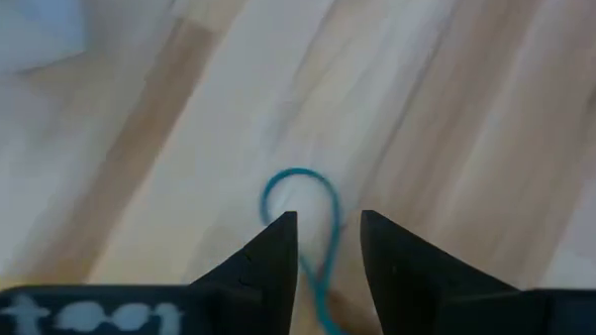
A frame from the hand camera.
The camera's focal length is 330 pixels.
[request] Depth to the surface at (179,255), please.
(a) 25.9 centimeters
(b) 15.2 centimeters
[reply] b
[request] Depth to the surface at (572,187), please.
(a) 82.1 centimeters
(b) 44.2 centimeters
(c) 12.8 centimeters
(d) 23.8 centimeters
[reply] c
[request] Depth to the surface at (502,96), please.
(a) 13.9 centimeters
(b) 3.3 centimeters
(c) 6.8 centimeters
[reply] a
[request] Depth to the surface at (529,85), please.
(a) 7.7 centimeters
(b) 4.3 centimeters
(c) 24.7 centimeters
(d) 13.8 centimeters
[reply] d
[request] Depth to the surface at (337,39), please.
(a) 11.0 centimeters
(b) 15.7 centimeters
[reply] b
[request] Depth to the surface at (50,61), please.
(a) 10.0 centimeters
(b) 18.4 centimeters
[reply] b
